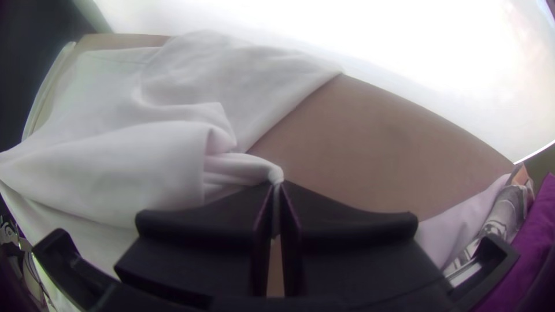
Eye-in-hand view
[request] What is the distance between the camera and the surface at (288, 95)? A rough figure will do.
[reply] 14cm
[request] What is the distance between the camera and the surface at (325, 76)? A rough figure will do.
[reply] 16cm
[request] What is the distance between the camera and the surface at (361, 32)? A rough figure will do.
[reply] 19cm
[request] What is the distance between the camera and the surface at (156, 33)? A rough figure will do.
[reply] 24cm
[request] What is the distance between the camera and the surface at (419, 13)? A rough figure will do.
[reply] 20cm
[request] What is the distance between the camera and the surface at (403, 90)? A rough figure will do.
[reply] 16cm
